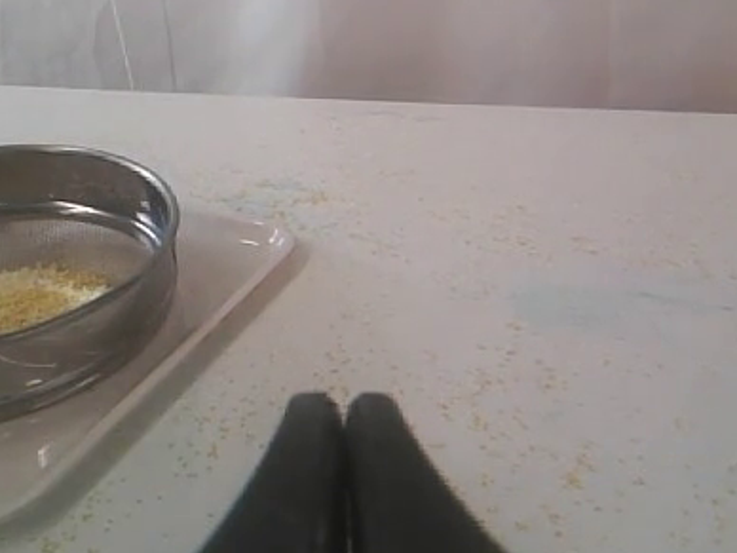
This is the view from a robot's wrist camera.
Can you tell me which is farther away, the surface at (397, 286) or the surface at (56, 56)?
The surface at (56, 56).
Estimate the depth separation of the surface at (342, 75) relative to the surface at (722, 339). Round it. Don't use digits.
Thirty-six centimetres.
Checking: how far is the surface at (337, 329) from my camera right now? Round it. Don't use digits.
Forty-eight centimetres.
